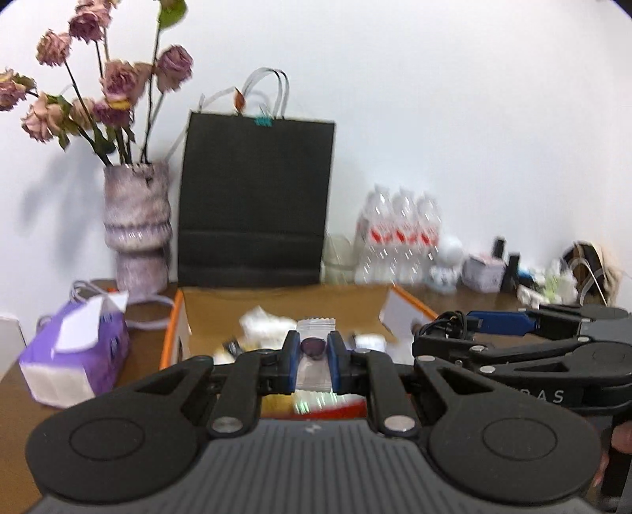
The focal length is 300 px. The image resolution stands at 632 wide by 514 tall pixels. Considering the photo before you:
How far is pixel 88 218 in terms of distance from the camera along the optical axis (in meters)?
0.49

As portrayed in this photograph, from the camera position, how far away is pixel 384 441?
5.3 cm

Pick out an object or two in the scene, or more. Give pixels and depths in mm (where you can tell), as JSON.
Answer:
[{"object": "small clear packet", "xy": [313, 356]}, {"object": "box", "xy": [176, 324], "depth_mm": 299}, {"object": "black bag", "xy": [255, 197], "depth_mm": 467}, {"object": "tissue pack", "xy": [75, 352], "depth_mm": 202}]

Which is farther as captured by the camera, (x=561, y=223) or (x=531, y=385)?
(x=561, y=223)

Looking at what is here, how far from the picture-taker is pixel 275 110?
20.41 inches

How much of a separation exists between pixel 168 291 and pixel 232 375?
0.49 m

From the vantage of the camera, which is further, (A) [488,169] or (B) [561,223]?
(B) [561,223]

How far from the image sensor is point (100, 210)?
498 mm

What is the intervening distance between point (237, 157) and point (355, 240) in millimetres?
314

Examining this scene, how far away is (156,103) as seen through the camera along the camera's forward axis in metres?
0.45

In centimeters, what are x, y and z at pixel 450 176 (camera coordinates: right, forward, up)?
(33.5, 64.6, 21.8)

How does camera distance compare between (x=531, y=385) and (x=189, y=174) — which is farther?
(x=189, y=174)

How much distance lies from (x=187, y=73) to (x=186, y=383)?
424mm

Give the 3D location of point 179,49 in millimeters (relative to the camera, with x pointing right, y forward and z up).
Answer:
(-192, 305, 310)

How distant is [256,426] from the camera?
0.06 m

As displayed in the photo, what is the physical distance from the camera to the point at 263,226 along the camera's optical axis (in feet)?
1.58

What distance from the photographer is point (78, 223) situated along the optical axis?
491 mm
